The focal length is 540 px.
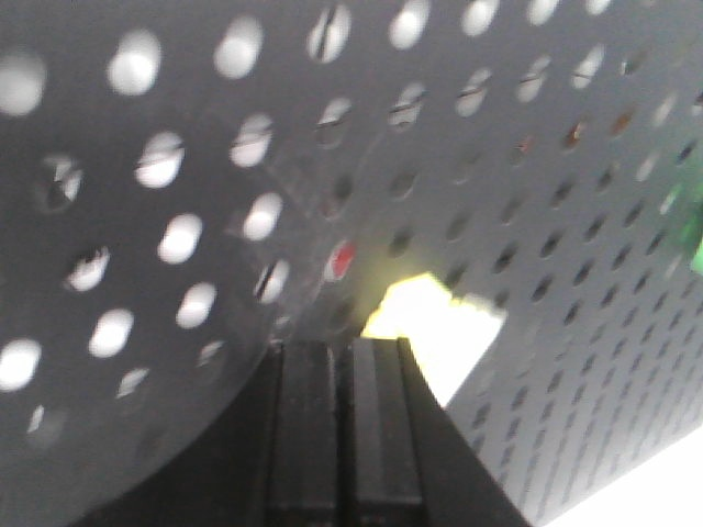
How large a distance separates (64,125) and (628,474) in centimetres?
31.8

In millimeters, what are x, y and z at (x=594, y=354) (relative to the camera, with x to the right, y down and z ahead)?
(94, 41, 200)

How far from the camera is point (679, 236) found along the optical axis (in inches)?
7.37

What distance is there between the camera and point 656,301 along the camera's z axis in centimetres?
20.4

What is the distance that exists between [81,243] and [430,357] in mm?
94

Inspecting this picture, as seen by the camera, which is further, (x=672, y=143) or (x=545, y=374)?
(x=545, y=374)

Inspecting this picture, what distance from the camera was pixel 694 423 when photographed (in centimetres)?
30.4

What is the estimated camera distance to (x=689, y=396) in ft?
0.903

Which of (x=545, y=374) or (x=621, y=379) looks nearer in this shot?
(x=545, y=374)

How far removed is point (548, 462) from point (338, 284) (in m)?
0.160

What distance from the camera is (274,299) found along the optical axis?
12.1cm

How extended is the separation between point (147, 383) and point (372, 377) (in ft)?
0.167

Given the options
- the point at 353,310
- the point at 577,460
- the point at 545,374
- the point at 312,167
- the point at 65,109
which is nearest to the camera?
the point at 65,109

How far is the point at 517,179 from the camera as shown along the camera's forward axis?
5.40 inches

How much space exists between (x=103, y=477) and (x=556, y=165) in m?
0.132

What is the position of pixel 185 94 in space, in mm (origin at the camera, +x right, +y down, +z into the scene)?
(-26, -25, 91)

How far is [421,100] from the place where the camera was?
11.3 centimetres

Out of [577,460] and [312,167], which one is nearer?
[312,167]

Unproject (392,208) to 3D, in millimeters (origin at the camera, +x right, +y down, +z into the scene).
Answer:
(12, -8, 124)

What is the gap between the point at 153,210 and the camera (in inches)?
3.88

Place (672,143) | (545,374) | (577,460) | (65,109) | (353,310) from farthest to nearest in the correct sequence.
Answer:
(577,460), (545,374), (672,143), (353,310), (65,109)

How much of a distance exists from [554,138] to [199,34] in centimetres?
9.0

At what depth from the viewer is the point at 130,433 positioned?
12.0 cm
